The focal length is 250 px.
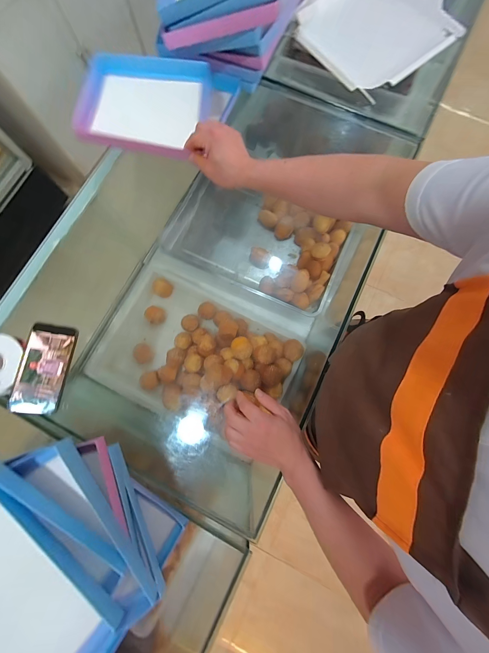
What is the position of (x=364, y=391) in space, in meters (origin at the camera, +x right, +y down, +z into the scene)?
(0.140, 0.075, 0.292)

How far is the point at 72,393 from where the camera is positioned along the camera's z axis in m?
0.714

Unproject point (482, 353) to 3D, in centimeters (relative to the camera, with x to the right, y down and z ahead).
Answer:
(18.1, 2.0, 19.0)

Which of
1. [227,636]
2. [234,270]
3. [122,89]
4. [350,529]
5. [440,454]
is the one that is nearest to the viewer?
[440,454]

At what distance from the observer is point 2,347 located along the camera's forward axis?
0.463 meters

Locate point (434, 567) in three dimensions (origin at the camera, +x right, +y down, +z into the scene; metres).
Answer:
(0.143, 0.181, 0.189)

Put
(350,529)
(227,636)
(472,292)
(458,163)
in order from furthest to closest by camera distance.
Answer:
1. (227,636)
2. (350,529)
3. (458,163)
4. (472,292)

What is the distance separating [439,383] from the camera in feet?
0.691

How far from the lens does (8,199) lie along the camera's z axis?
1.346m

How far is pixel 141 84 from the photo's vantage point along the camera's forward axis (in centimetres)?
53.6

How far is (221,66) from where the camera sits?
0.559m

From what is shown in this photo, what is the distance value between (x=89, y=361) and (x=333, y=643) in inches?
68.88

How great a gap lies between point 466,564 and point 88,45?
2206 millimetres

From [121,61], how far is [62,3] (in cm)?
129.4

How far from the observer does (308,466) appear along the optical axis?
39.2 centimetres

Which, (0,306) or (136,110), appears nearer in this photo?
(0,306)

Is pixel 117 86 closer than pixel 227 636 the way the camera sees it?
Yes

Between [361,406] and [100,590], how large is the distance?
35.6cm

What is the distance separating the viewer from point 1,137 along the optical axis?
1.199 meters

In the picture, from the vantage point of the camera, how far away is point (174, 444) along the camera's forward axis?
29.23 inches

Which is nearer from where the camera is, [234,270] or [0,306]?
[0,306]

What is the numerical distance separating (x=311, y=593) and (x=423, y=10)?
7.363 feet

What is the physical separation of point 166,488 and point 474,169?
0.612 m
